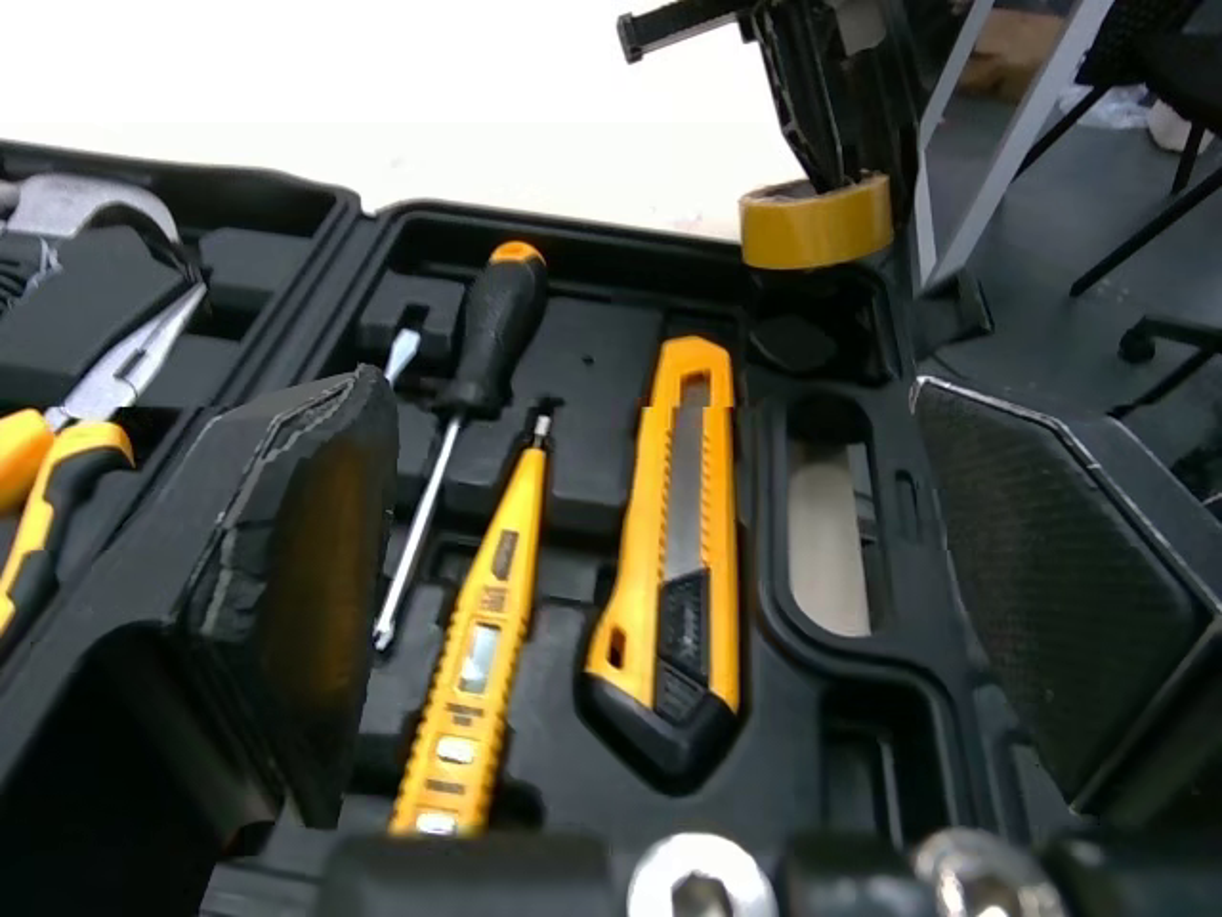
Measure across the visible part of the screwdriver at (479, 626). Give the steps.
Actual size ≈ 1.8 cm
Edges: (451, 619), (523, 639)
Size in the image = √((523 − 451)² + (639 − 619)²) = 75 px
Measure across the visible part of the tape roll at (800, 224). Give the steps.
Actual size ≈ 4.6 cm
Edges: (742, 229), (891, 218)
Size in the image = √((891 − 742)² + (229 − 218)²) = 149 px
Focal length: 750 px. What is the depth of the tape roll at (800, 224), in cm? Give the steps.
Distance from the camera = focal length × actual size / size in the image = 750 × 4.6 / 149 = 23.2 cm
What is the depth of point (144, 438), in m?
0.213
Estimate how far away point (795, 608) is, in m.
0.186
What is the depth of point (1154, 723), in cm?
6.1
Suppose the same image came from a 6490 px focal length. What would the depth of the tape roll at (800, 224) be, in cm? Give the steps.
Distance from the camera = focal length × actual size / size in the image = 6490 × 4.6 / 149 = 200.4 cm
